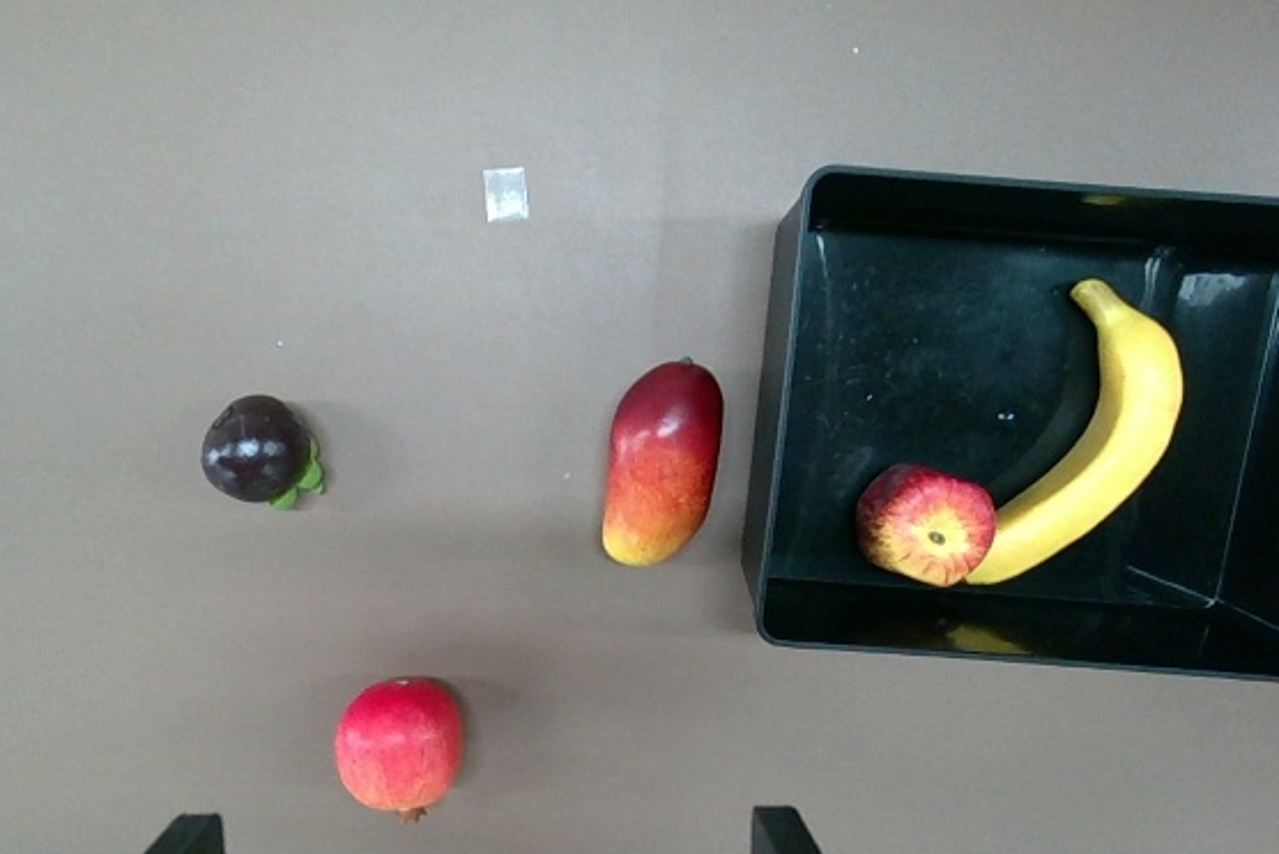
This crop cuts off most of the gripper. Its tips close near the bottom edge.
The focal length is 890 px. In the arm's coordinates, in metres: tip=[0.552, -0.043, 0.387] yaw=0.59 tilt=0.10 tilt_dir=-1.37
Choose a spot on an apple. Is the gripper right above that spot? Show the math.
Apple: pixel (923, 519)
Going straight down, the gripper lands at: (557, 479)
Gap right in the image ~ 0.204 m
Gap up in the image ~ -0.016 m
Image right, in the arm's axes = (cos(yaw), sin(yaw)) = (cos(0.59), sin(0.59)) = (0.831, 0.556)
Image up, in the arm's axes = (-sin(yaw), cos(yaw)) = (-0.556, 0.831)
Move = gap right * image right + gap up * image up = 0.204 * (0.831, 0.556) + (-0.016) * (-0.556, 0.831) = (0.178, 0.100) m
New position = tip + move = (0.552, -0.043) + (0.178, 0.100) = (0.730, 0.057) m
Distance to move = sqrt(0.178**2 + 0.100**2) = 0.204 m
Lined up (within 0.02 m)? 0.204 >= 0.02, so no
